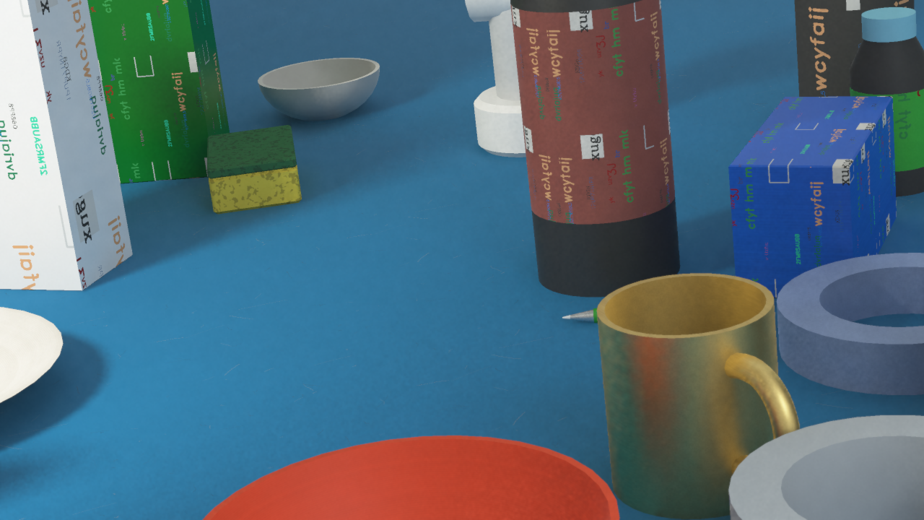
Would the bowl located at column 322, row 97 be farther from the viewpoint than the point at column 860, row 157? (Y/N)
Y.
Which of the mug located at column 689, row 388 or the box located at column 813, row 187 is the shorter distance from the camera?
The mug.
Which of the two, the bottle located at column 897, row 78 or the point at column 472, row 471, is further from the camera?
The bottle located at column 897, row 78.
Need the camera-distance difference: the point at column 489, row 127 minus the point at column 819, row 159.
Approximately 31.2 cm.
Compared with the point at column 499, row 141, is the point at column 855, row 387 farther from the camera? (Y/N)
N.
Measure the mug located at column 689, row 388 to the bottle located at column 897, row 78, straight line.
Approximately 39.8 cm.
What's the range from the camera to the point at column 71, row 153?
Approximately 104.4 cm.
